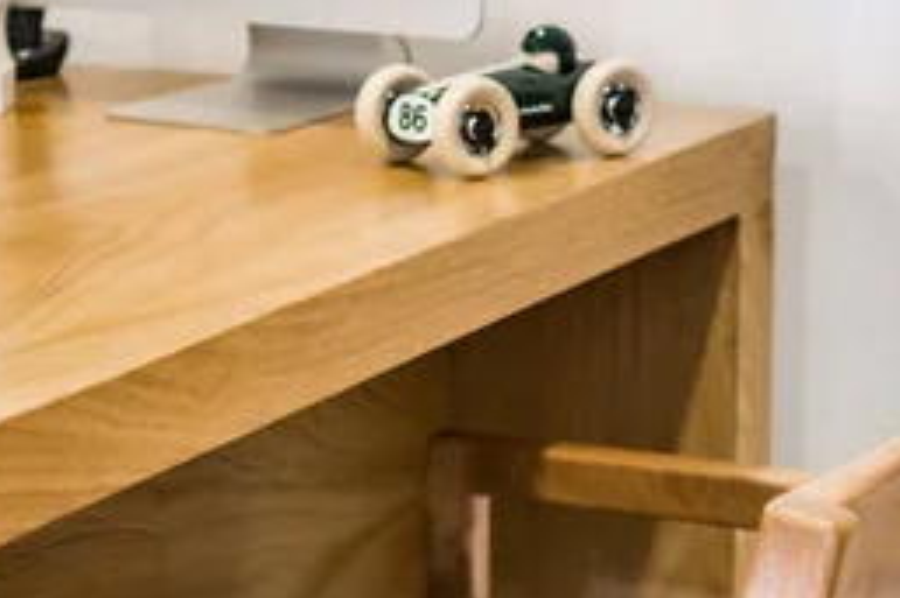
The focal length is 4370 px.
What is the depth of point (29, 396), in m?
2.144
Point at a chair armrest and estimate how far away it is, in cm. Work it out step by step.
Position in the image: (625, 480)
Opposite edges: (442, 442), (796, 487)
Apparent size = √((796 − 442)² + (487 − 442)²) = 357 px
Actual size ≈ 21.7 cm
Distance from the camera = focal length × actual size ÷ apparent size = 4370 × 21.7 ÷ 357 = 265.6 cm
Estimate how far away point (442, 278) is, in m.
2.445
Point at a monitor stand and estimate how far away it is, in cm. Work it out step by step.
Position in the image: (274, 85)
Opposite edges: (113, 117), (400, 47)
Apparent size = √((400 − 113)² + (117 − 47)²) = 295 px
Actual size ≈ 19.5 cm
Distance from the camera = focal length × actual size ÷ apparent size = 4370 × 19.5 ÷ 295 = 288.9 cm
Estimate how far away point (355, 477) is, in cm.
295.4
